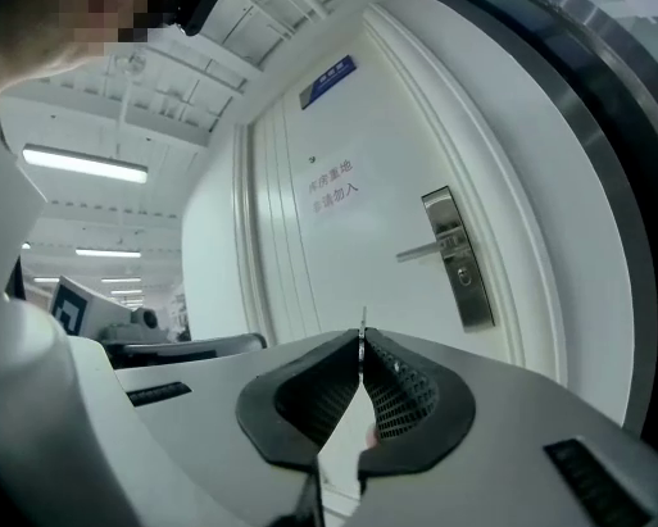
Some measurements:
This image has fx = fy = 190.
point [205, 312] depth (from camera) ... 1.209 metres.
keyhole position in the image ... [464, 275]
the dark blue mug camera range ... Not found.
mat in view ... 0.
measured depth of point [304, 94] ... 0.668 metres.
